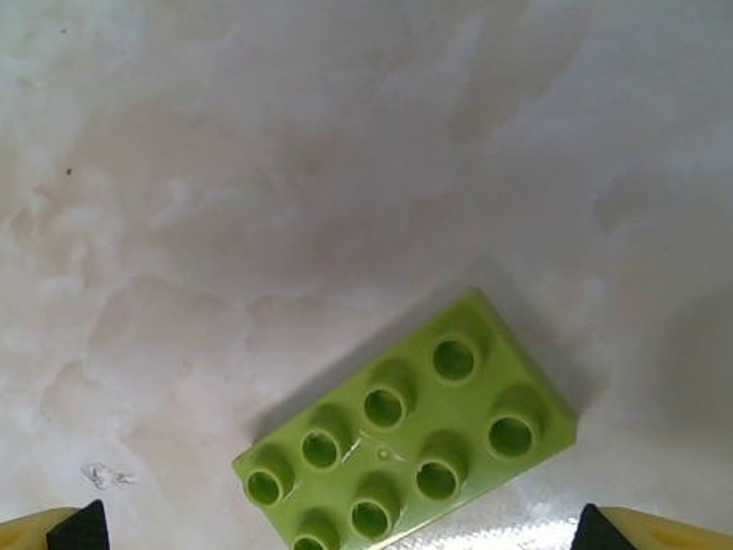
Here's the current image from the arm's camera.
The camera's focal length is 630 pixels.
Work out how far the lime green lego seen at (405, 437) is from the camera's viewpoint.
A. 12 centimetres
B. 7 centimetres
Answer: A
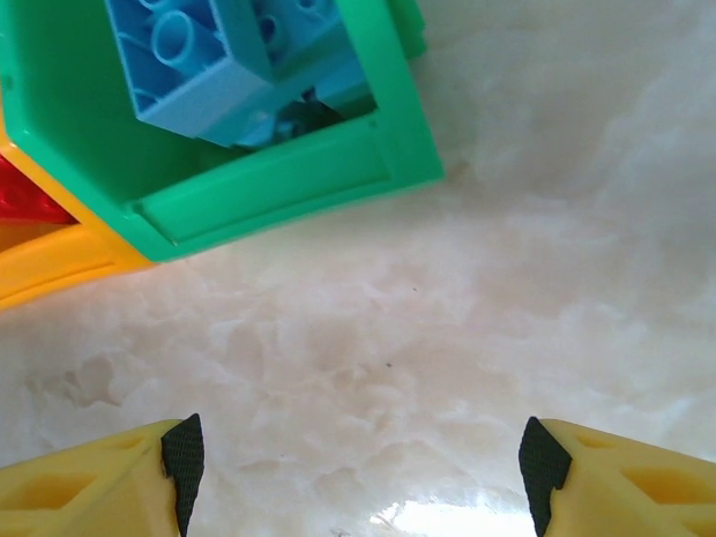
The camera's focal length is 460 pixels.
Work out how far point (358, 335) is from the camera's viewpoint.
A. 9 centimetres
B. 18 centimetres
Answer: B
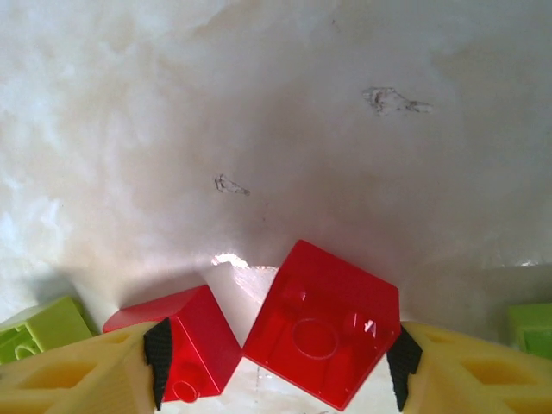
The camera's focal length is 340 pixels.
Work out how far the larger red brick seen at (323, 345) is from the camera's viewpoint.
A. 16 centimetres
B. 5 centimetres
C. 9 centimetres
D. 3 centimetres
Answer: C
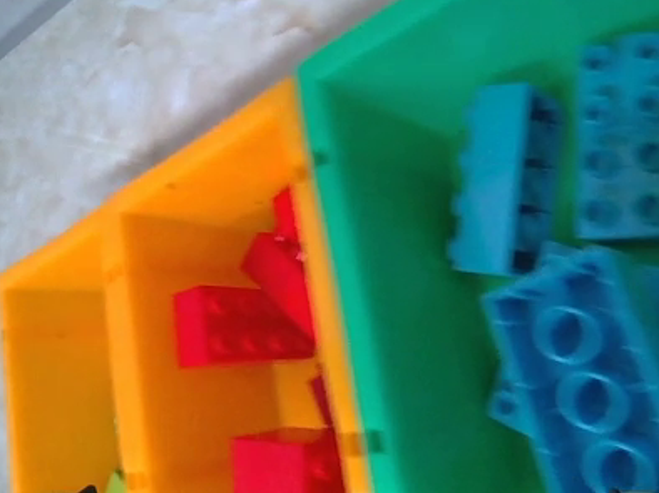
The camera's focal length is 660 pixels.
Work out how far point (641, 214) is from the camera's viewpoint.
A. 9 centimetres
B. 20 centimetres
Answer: B
